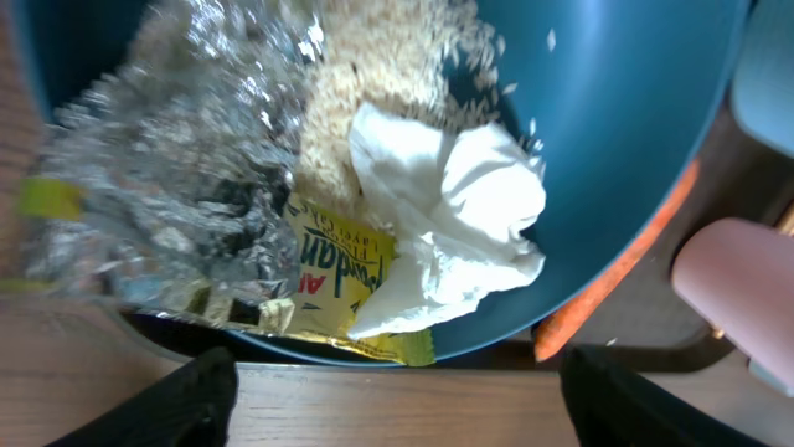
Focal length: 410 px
Suppose both were swapped for identical balls at the same spots. Which ball would appear tinier, the rice at <392, 37> or the carrot at <558, 328>?

The carrot

Which way do you tap the carrot at <558, 328>, left or right in this view, to close the gap between it and the rice at <392, 37>?

Left

If the rice at <392, 37> slid steadily rightward across the picture while the carrot at <558, 328> stayed put, would their side-to-side gap shrink at first?

Yes

In a y-up frame laid over the photo, is the y component of the offset vector from the rice at <392, 37> toward the carrot at <558, 328> negative or positive?

Negative

